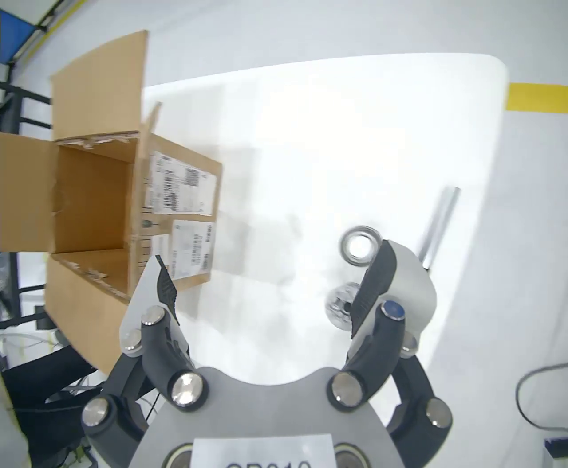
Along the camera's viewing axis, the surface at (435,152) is 26 cm out.
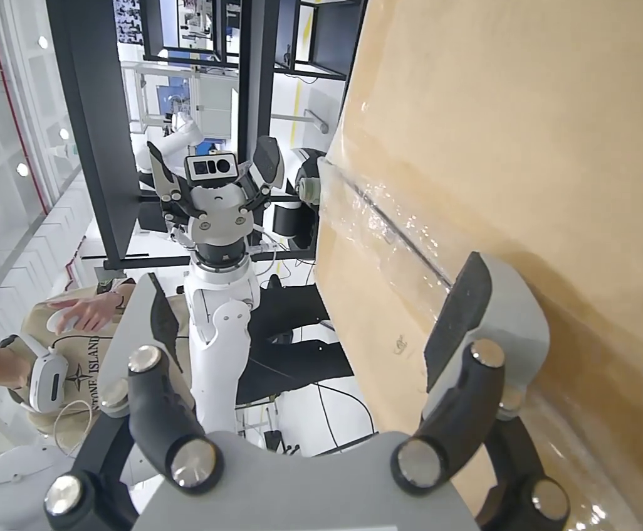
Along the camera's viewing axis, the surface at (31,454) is 41 cm out.
